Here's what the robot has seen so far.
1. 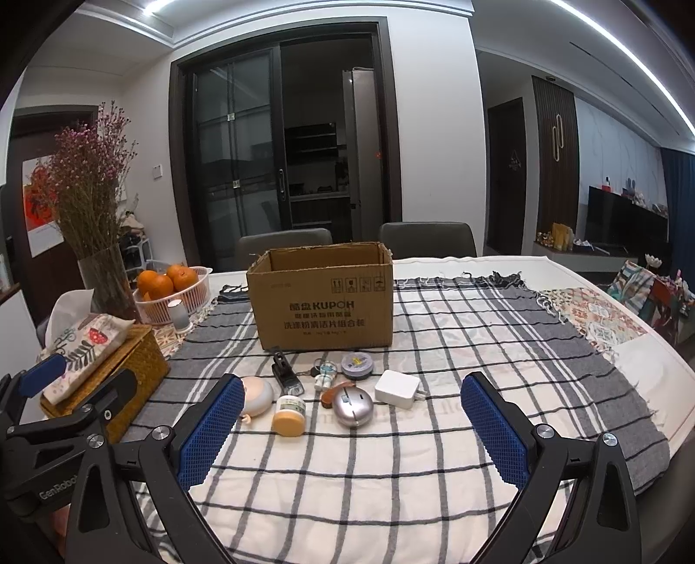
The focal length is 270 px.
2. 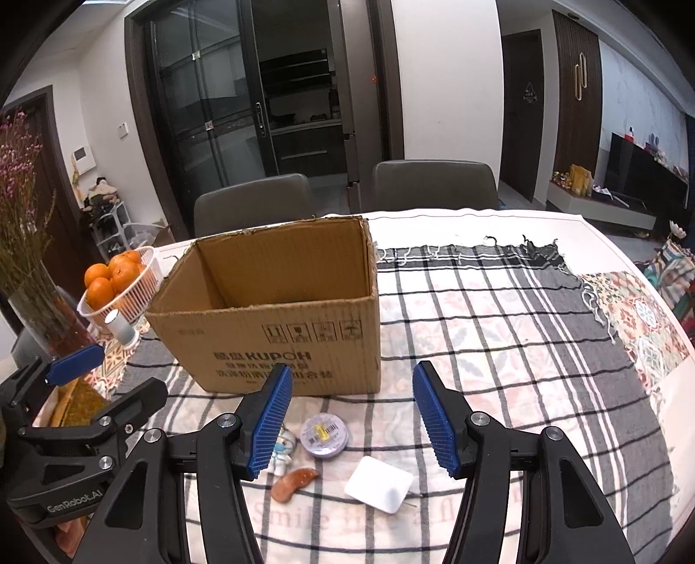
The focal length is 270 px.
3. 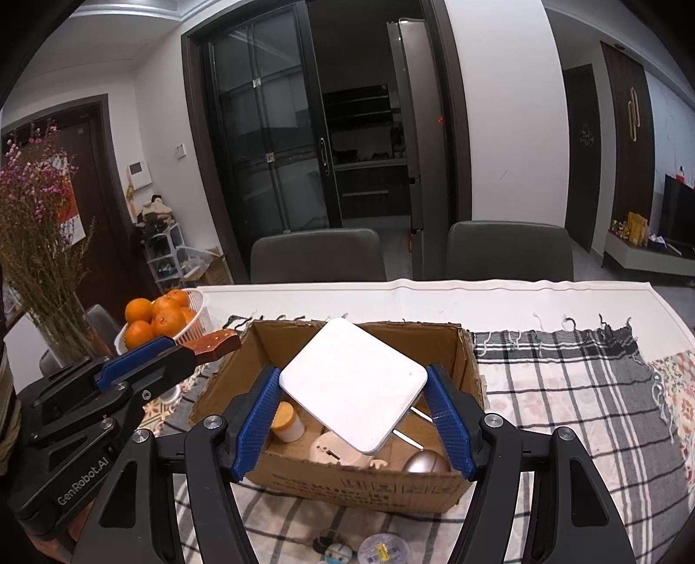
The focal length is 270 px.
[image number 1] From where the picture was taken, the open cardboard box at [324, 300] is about 41 cm away.
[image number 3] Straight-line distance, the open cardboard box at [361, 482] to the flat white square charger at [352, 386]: 10 cm.
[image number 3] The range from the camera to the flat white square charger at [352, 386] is 10 cm.
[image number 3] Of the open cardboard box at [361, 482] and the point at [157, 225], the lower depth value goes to the open cardboard box at [361, 482].
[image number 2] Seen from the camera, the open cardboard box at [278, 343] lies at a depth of 23 cm.
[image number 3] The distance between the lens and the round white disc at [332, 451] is 26 cm.
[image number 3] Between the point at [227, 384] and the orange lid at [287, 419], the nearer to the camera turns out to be the point at [227, 384].
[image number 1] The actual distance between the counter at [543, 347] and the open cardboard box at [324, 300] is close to 41 cm.
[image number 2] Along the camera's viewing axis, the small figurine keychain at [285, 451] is 23 cm out.
